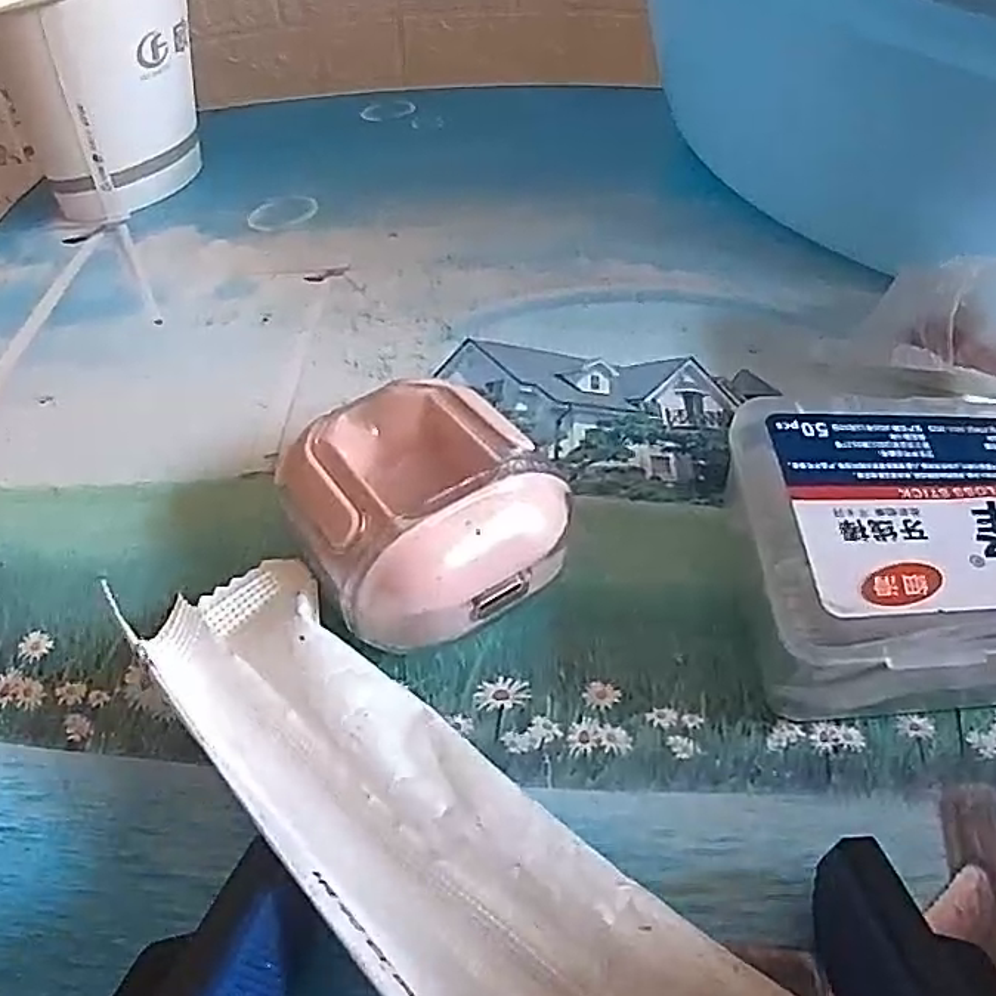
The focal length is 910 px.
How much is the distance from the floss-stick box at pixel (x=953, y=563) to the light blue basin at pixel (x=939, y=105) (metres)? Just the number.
0.105
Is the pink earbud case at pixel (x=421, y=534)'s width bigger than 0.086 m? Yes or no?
No.
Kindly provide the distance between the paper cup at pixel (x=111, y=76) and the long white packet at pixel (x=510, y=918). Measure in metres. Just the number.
0.258
